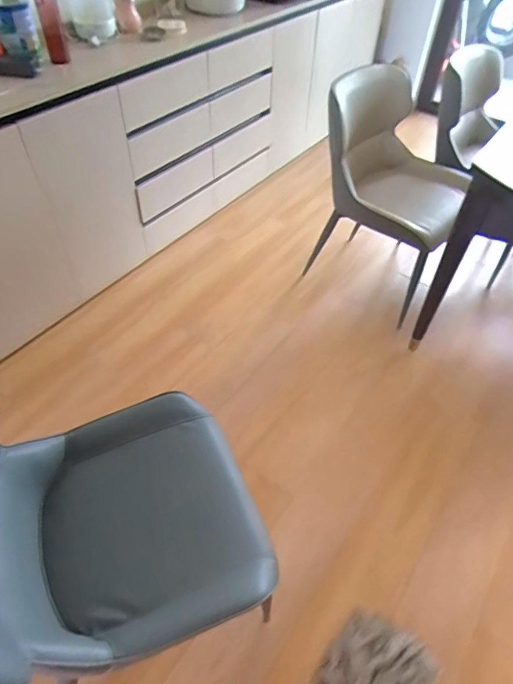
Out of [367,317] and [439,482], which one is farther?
[367,317]

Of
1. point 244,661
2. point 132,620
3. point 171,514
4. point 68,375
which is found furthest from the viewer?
point 68,375

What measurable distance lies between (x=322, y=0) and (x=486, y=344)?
70.72 inches

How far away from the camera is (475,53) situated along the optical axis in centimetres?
178.6

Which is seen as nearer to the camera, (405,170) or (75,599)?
(75,599)

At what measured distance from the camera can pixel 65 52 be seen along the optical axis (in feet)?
5.24

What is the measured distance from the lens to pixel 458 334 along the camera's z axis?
181.7 centimetres

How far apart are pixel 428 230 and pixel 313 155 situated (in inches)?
52.63

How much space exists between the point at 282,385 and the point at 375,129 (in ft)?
3.36

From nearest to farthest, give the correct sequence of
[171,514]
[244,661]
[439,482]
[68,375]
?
[171,514]
[244,661]
[439,482]
[68,375]

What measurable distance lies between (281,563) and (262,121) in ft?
6.49

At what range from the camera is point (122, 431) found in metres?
1.00

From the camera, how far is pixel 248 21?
196.9 centimetres

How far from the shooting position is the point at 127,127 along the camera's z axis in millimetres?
1717

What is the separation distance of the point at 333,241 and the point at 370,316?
474 millimetres

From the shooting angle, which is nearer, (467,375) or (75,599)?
(75,599)

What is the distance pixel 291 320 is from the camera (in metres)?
1.86

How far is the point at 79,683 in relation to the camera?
3.484 ft

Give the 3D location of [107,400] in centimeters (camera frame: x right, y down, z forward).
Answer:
(-51.0, 20.0, 158.7)

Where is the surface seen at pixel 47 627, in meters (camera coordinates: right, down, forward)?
(-0.341, 0.465, 0.754)

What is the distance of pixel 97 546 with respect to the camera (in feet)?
2.83

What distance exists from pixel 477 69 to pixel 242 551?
1.97m

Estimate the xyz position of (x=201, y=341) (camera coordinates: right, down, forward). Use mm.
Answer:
(-211, -1, 1778)
